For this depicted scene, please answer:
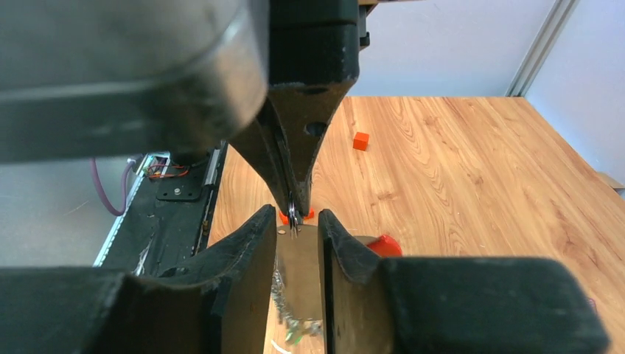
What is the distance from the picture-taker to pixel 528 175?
1.932 ft

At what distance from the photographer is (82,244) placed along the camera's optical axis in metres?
0.450

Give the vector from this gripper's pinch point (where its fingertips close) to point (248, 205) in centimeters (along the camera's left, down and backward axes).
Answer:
(9.3, 3.1, -36.6)

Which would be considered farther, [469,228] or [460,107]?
[460,107]

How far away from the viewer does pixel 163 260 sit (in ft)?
1.437

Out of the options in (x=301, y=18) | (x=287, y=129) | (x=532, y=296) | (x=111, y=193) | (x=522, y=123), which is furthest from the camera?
(x=522, y=123)

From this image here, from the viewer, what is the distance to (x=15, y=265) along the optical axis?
0.424 meters

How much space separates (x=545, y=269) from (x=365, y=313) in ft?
0.080

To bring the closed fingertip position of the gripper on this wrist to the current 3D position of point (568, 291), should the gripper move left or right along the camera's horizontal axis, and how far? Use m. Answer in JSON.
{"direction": "right", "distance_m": 0.032}

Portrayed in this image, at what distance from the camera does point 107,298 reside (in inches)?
1.34

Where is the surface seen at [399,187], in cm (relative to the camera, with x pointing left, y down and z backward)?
(-15.8, 2.2, -55.5)

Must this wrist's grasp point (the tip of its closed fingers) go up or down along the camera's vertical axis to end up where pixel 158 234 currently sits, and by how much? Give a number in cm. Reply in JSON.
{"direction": "down", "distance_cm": 7.0}

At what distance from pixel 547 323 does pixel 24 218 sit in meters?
0.644

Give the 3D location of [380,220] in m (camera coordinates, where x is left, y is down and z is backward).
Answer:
(-0.113, 0.072, -0.501)

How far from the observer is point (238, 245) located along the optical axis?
0.315 feet

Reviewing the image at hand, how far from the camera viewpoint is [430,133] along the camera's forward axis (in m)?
0.672

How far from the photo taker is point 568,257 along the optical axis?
46.5 centimetres

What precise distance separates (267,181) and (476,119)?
2.331 ft

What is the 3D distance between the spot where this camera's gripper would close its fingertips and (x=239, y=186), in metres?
0.412

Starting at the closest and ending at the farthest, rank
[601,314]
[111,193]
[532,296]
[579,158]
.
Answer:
[532,296], [601,314], [111,193], [579,158]

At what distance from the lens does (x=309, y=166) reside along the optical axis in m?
0.129

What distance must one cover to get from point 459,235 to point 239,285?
18.99 inches

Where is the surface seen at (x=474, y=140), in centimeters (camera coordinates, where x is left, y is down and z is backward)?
(-34.5, -7.3, -65.7)

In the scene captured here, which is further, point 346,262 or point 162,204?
point 162,204

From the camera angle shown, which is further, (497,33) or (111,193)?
(497,33)

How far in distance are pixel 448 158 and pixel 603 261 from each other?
274 millimetres

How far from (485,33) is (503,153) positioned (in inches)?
12.08
